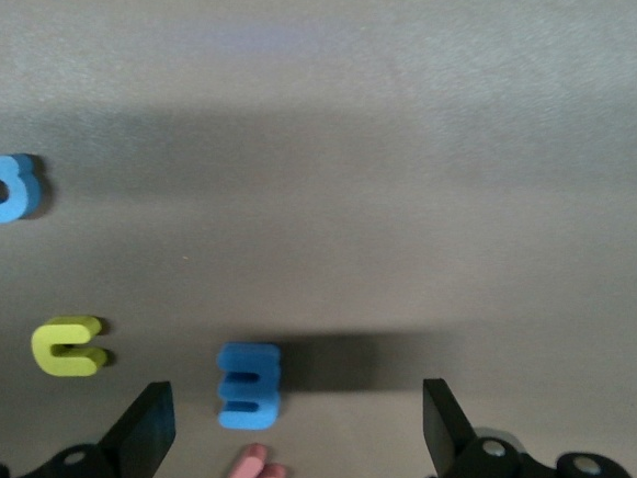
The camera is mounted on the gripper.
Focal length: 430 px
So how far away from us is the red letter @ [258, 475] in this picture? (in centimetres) Close to 18.7cm.
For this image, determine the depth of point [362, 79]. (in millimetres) 143mm, roughly.
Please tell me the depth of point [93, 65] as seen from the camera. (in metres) I'd estimate 0.145m.
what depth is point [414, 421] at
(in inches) Estimated at 7.2in.
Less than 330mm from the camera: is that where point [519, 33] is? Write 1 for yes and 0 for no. 1
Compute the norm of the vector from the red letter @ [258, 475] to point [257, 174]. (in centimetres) It's about 13.1cm.
